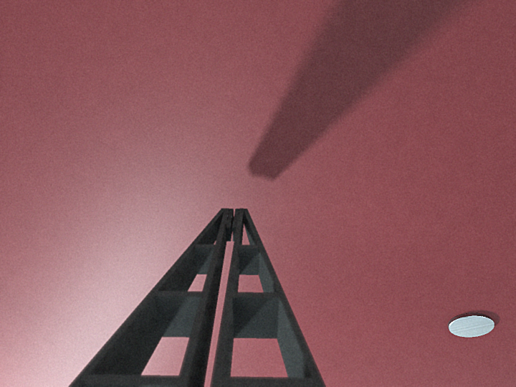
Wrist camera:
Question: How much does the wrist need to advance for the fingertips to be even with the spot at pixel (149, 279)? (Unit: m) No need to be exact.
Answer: The spot at pixel (149, 279) is 0.03 metres ahead.

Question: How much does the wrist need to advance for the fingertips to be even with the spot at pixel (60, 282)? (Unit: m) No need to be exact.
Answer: The spot at pixel (60, 282) is 0.04 metres ahead.

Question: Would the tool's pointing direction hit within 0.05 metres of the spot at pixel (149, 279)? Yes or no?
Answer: no

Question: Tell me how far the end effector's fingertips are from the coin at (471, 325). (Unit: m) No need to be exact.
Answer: 0.14 metres away.

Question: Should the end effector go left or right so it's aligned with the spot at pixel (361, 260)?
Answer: Right, no doubt.

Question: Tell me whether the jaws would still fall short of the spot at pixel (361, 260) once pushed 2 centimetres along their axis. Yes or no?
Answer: no

